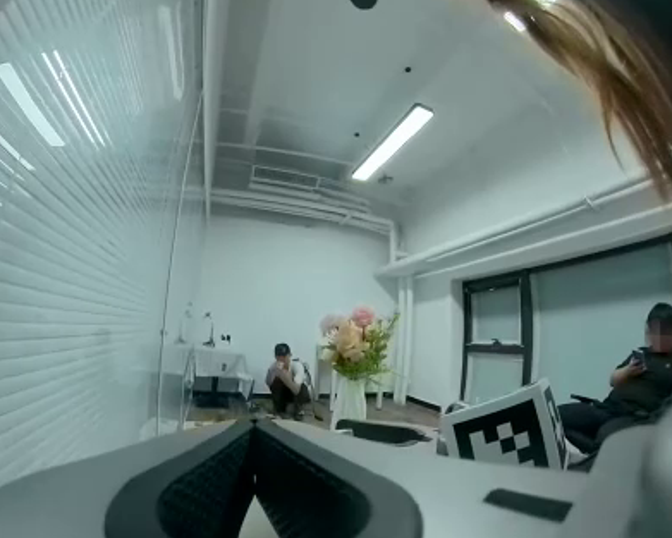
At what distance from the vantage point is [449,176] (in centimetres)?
364.1

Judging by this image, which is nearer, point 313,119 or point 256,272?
point 313,119

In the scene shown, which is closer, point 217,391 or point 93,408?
point 93,408

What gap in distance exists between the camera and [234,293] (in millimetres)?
3152

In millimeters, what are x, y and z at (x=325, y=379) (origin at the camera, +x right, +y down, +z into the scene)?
(-90, 1516, 3449)

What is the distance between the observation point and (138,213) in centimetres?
55.7

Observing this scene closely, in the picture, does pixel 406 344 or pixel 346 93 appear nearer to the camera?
pixel 346 93

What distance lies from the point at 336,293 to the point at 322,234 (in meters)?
0.885

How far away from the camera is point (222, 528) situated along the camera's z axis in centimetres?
6.1

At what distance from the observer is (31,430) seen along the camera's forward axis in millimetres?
141

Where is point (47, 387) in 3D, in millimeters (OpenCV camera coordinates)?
(-387, 163, 189)

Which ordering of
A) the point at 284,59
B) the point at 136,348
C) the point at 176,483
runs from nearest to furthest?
the point at 176,483 → the point at 136,348 → the point at 284,59

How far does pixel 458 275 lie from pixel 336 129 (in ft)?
7.825

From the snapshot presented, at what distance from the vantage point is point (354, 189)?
3.931 m

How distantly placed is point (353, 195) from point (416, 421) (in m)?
3.139

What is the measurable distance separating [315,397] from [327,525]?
369.7cm

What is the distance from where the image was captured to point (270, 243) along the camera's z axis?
351.7cm

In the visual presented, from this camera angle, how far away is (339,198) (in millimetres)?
3835

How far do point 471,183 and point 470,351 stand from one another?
2.169 metres

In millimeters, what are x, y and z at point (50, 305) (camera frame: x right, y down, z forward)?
(-380, 41, 212)

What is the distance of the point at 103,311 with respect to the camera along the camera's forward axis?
39.0cm

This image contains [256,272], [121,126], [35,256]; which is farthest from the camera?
[256,272]

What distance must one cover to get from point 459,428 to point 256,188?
350.2 cm
